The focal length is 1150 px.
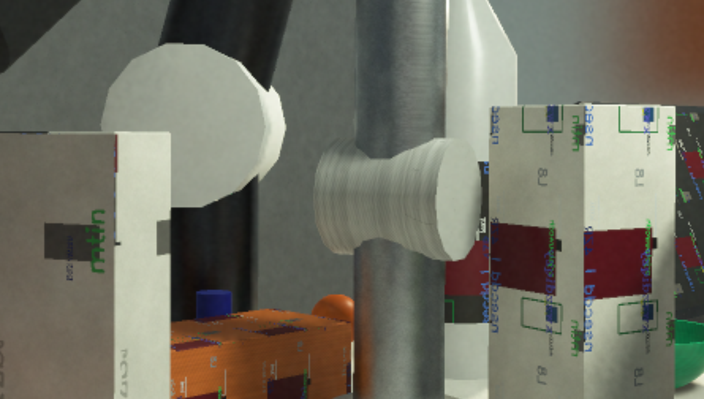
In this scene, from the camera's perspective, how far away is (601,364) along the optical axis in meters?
0.572

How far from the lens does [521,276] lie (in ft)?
1.964

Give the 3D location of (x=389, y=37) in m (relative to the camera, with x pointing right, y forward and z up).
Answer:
(0.019, 0.567, 0.081)

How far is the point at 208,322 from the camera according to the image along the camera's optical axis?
662 mm

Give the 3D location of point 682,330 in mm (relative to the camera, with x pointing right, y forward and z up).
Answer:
(240, 850, -95)

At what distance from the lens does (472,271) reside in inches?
32.37

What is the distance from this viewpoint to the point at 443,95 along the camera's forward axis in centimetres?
58.1

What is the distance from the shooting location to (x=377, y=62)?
571mm

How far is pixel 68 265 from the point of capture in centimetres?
45.4

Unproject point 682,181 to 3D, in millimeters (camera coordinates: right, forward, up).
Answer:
(320, 1121, 18)

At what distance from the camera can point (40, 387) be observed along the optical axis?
46.3cm

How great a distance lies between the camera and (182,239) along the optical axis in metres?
0.766
